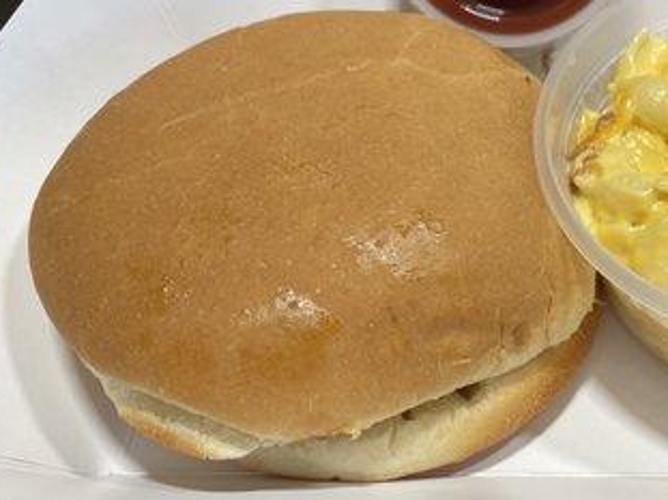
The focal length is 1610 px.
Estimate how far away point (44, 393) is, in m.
0.34
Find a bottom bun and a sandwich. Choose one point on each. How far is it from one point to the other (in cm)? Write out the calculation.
Bottom bun: at (437, 423), depth ≈ 32.1 cm
Sandwich: at (316, 252), depth ≈ 30.7 cm
Difference in the image plane ≈ 4.1 cm
Depth difference = 32.1 - 30.7 = 1.4 cm
Straight-line distance = sqrt(difference in the image plane^2 + depth difference^2) = sqrt(4.1^2 + 1.4^2) = 4.3 cm
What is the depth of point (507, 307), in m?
0.32
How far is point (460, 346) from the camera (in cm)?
31.2
